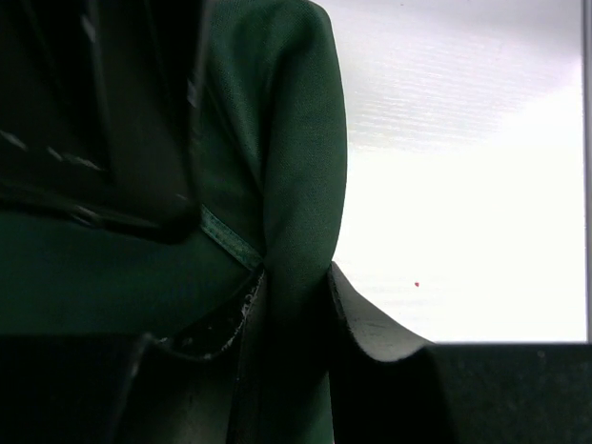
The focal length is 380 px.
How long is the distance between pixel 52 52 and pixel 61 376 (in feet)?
0.16

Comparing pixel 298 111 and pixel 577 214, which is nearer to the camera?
pixel 298 111

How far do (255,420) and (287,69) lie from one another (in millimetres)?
121

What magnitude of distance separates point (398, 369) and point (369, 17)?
0.577 feet

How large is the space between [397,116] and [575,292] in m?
0.12

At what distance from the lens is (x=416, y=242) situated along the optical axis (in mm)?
169

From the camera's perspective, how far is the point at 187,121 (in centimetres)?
8.5

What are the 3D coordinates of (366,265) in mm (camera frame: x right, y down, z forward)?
(31, 19, 164)

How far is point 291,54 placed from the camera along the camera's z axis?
0.469 feet

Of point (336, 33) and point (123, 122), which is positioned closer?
point (123, 122)

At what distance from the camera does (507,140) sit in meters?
0.18

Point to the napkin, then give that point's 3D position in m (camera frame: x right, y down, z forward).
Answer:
(294,137), at (-0.001, -0.031, 0.139)

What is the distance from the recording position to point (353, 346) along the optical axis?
7.1 centimetres

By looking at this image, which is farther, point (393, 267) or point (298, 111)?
point (393, 267)

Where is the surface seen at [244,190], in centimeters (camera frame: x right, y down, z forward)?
(-2.0, -1.3, 14.9)

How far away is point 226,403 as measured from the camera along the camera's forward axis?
0.209ft

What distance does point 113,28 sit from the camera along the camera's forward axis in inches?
2.41

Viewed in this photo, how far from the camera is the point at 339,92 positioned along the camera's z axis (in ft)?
0.48
